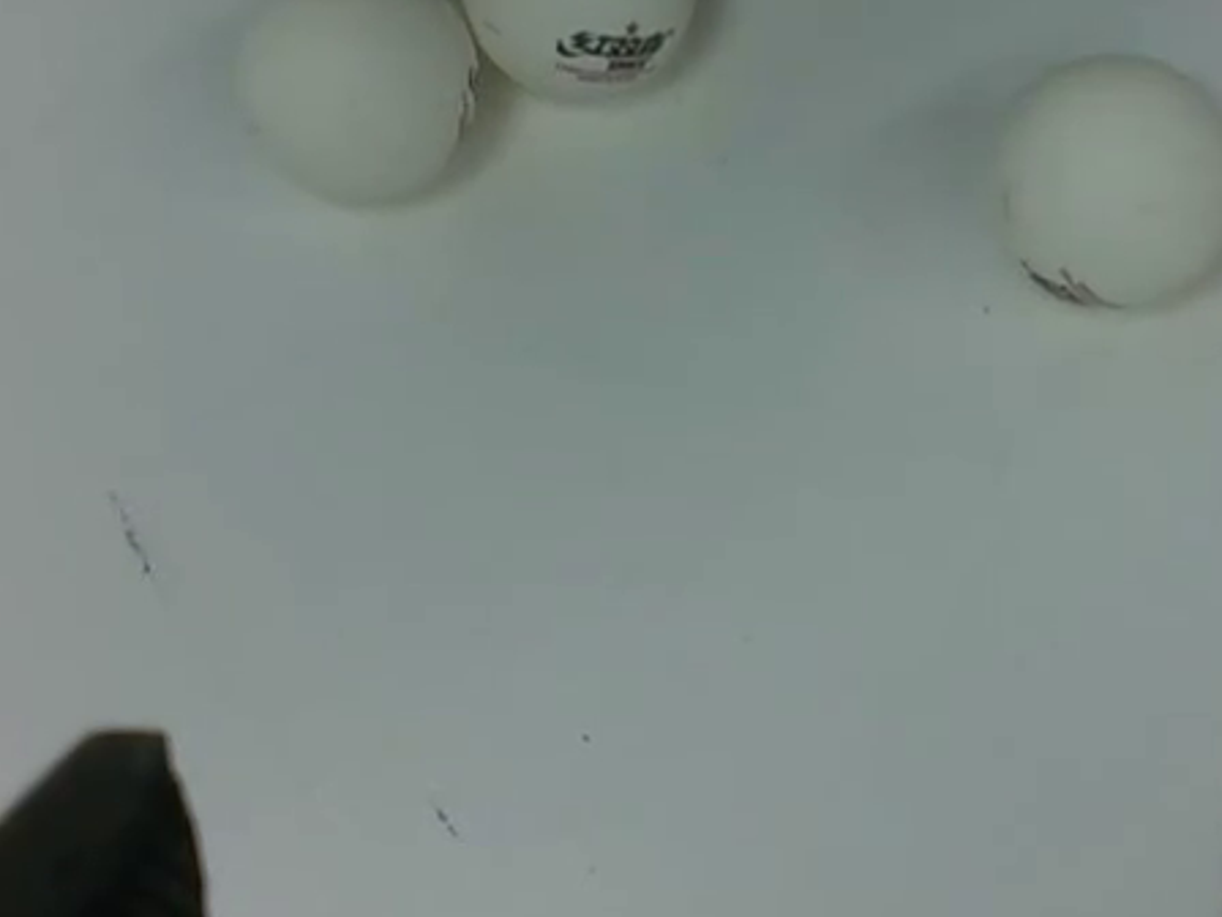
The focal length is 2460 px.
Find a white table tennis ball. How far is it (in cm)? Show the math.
Pixel: (1122, 178)
Edges: (1122, 58), (1122, 307)
Size in the image = 307 - 58 = 249 px
Actual size ≈ 3.8 cm
Distance from the camera = focal length × actual size / size in the image = 2460 × 3.8 / 249 = 37.5 cm
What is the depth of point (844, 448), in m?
0.386
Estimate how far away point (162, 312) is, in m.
0.410
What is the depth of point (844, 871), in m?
0.350
